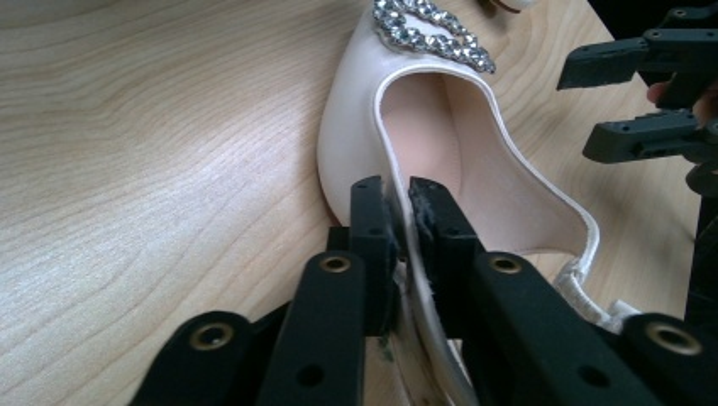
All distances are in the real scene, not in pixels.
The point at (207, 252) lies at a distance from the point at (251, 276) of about 1.7 cm.
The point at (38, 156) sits 10.8 cm from the camera.
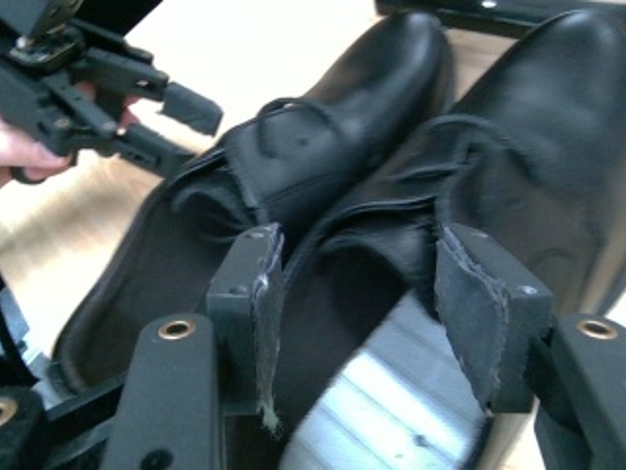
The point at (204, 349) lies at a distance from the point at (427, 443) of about 15.3 cm.
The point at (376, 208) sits 13.1 cm from the camera.
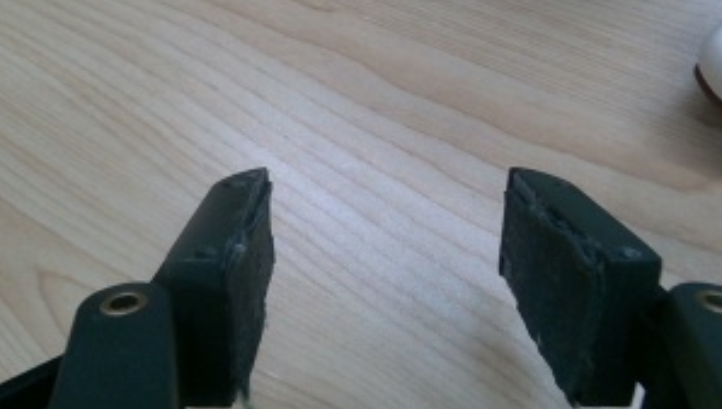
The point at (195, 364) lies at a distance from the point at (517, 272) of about 5.7 cm.
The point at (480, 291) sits 13.6 cm from the camera.
